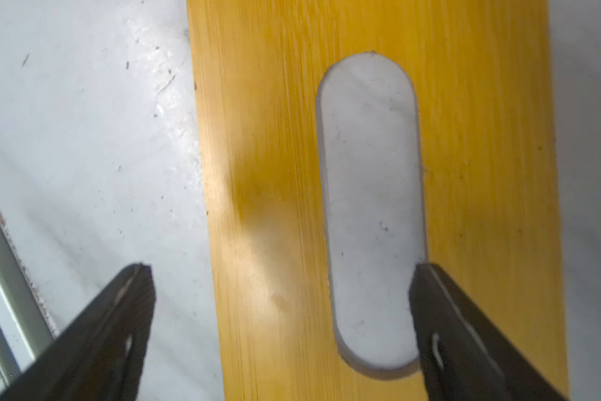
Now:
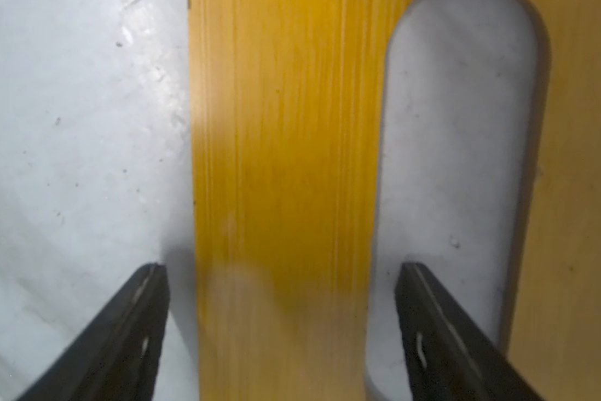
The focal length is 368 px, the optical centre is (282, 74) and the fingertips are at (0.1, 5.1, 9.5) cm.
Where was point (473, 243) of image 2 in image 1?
[397, 226]
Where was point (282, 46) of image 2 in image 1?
[252, 106]
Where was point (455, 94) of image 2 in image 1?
[366, 124]
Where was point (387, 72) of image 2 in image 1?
[319, 115]
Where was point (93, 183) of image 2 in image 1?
[142, 208]
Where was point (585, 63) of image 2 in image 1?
[441, 96]
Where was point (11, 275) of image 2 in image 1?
[90, 279]
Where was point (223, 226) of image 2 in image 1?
[226, 227]
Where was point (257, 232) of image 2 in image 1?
[248, 230]
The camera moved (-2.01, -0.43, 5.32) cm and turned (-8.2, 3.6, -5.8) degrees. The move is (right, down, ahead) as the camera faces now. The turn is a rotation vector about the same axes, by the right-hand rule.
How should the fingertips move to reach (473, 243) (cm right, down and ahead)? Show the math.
Match in image 1: (397, 226)
Lens distortion: small
With the camera's turn undone = (397, 226) rotated by (8.2, -3.6, 5.8) degrees = (355, 174)
Shift in x = 355 - 473 = -118 px
Pixels from centre = 355 - 282 = 73 px
Depth = (focal length * move right - pixels from centre * move ahead) / shift = (368 * (-2.01) - 73 * 5.32) / (-118) = (-739.68 - 388.36) / (-118) = -1128.04 / (-118) = 9.6 cm
Right of the camera: about 5.0 cm
Down from the camera: about 4.1 cm
Offset = (right, down, depth) - fingertips = (5.0, 4.1, 9.6) - (0.1, 5.1, 9.5) = (4.9, -1.0, 0.1) cm
Would closing now pinch that exact spot? maybe
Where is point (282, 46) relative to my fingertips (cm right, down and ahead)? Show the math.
Match in image 1: (252, 106)
Lens distortion: small
With the camera's turn undone = (252, 106) rotated by (8.2, -3.6, 5.8) degrees = (228, 49)
Shift in x = 228 - 282 = -54 px
Pixels from centre = 228 - 282 = -54 px
Depth = (focal length * move right - pixels from centre * move ahead) / shift = (368 * (-2.01) - (-54) * 5.32) / (-54) = (-739.68 - (-287.28)) / (-54) = -452.4 / (-54) = 8.4 cm
Right of the camera = (x - centre x) * depth / focal length = (282 - 282) * 8.4 / 368 = 0.0 cm
Down from the camera = (y - centre y) * depth / focal length = (46 - 74) * 8.4 / 368 = -0.6 cm
Offset = (right, down, depth) - fingertips = (0.0, -0.6, 8.4) - (0.1, 5.1, 9.5) = (-0.1, -5.7, -1.1) cm
Would closing now pinch that exact spot? no
